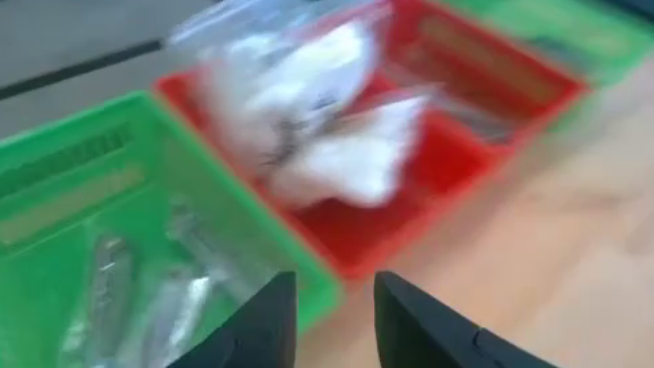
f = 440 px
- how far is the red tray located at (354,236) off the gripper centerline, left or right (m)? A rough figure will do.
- 0.02 metres to the right.
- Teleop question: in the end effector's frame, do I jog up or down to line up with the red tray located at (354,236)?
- Down.
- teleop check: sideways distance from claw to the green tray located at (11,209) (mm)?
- 151 millimetres to the left.
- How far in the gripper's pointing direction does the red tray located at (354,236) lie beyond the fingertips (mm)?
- 131 millimetres.
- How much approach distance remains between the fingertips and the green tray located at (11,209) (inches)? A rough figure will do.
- 4 inches.
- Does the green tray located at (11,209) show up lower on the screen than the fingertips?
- No.
